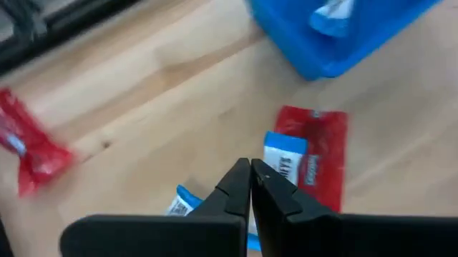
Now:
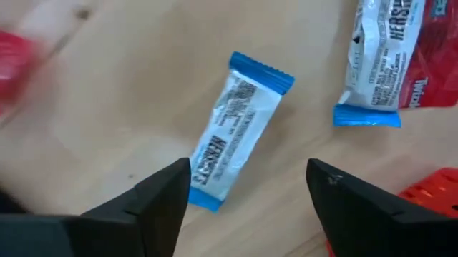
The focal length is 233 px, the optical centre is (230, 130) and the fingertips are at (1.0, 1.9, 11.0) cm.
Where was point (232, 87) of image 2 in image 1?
[174, 205]
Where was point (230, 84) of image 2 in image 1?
[174, 203]
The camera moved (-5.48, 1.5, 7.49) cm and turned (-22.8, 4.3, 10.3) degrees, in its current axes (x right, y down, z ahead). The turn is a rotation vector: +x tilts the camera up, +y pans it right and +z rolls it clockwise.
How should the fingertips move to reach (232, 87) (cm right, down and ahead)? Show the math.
Same point in image 1: (174, 205)
Lens distortion: small
Corrected for the turn = (174, 205) rotated by (22.8, -4.3, -10.3) degrees = (164, 121)
Shift in x = 164 - 232 = -68 px
Pixels from centre = 164 - 230 = -66 px
Depth = (focal length * move right - pixels from centre * move ahead) / shift = (233 * (-5.48) - (-66) * 7.49) / (-68) = (-1276.84 - (-494.34)) / (-68) = -782.5 / (-68) = 11.5 cm
Right of the camera = (x - centre x) * depth / focal length = (232 - 230) * 11.5 / 233 = 0.1 cm
Down from the camera = (y - centre y) * depth / focal length = (87 - 130) * 11.5 / 233 = -2.1 cm
Offset = (right, down, depth) - fingertips = (0.1, -2.1, 11.5) - (1.0, 1.9, 11.0) = (-0.9, -4.0, 0.5) cm
Would the fingertips close on that exact spot? no
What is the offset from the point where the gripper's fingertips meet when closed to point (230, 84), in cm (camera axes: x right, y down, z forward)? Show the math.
Same point in image 1: (174, 203)
Lens distortion: small
Corrected for the turn = (174, 203) rotated by (22.8, -4.3, -10.3) degrees = (164, 119)
Shift in x = 164 - 230 = -66 px
Pixels from centre = 164 - 230 = -66 px
Depth = (focal length * move right - pixels from centre * move ahead) / shift = (233 * (-5.48) - (-66) * 7.49) / (-66) = (-1276.84 - (-494.34)) / (-66) = -782.5 / (-66) = 11.9 cm
Right of the camera = (x - centre x) * depth / focal length = (230 - 230) * 11.9 / 233 = 0.0 cm
Down from the camera = (y - centre y) * depth / focal length = (84 - 130) * 11.9 / 233 = -2.3 cm
Offset = (right, down, depth) - fingertips = (0.0, -2.3, 11.9) - (1.0, 1.9, 11.0) = (-1.0, -4.2, 0.9) cm
Would the fingertips close on that exact spot? no
